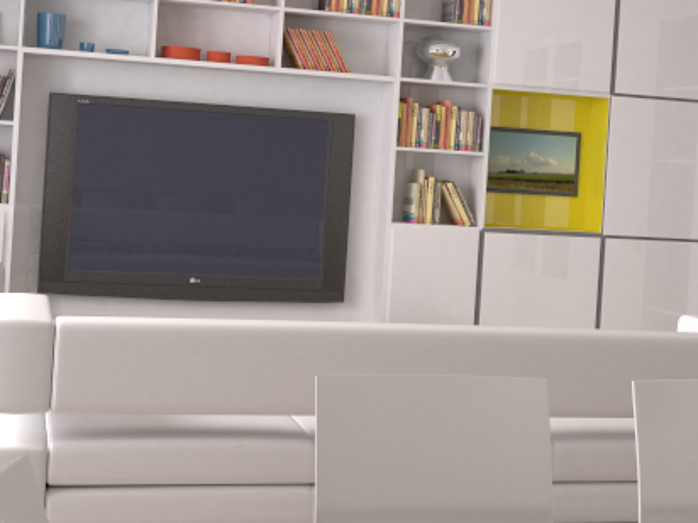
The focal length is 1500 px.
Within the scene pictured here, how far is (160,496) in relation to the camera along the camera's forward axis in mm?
4399

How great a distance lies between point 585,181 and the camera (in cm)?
893

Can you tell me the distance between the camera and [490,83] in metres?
8.47

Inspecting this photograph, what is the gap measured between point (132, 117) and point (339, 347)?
13.5 ft

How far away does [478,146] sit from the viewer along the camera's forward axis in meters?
8.51

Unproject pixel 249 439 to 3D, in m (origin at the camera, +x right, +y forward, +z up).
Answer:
(-0.28, 4.46, -0.51)

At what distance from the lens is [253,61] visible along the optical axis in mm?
8224

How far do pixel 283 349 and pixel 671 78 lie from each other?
4.91 m

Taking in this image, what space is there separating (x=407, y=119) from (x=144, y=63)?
147 cm

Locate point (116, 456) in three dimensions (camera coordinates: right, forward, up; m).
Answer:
(-0.65, 4.36, -0.54)

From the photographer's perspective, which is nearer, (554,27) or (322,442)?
(322,442)

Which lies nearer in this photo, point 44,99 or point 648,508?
point 648,508

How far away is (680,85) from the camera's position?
8692 mm

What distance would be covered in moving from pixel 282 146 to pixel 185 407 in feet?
13.8

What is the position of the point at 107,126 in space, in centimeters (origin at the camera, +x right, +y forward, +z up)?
(-129, 826, 73)

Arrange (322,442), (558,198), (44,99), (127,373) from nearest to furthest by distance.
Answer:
(322,442), (127,373), (44,99), (558,198)

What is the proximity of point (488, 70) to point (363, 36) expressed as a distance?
74 centimetres

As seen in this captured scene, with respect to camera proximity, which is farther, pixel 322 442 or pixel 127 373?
pixel 127 373

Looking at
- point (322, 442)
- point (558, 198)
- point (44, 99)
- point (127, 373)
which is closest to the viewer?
point (322, 442)

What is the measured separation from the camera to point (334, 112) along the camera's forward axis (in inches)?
338

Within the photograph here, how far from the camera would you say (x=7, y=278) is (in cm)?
801

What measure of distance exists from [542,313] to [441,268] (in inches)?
26.3

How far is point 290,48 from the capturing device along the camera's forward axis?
8302 millimetres
